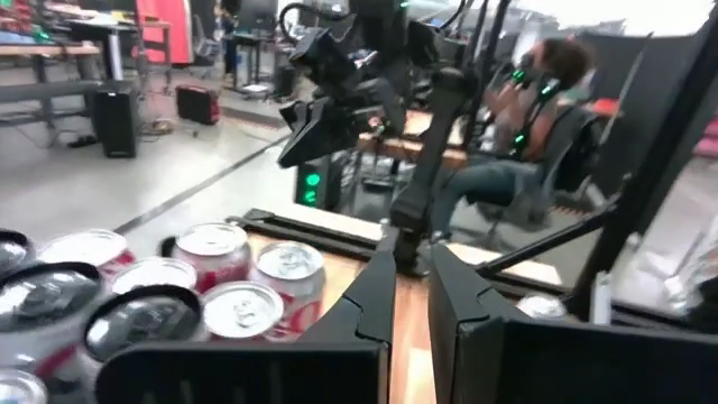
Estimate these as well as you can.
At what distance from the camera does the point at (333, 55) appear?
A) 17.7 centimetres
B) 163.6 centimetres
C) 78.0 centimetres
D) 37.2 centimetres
D) 37.2 centimetres

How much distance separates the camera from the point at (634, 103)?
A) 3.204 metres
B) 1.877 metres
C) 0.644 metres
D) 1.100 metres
A) 3.204 metres

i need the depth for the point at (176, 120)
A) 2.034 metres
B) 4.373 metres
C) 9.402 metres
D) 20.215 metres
B) 4.373 metres

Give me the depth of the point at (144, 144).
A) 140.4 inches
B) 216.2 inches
A) 140.4 inches

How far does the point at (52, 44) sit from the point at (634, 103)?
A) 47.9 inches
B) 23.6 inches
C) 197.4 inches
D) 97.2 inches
C) 197.4 inches

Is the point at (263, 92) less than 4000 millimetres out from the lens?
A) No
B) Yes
A) No

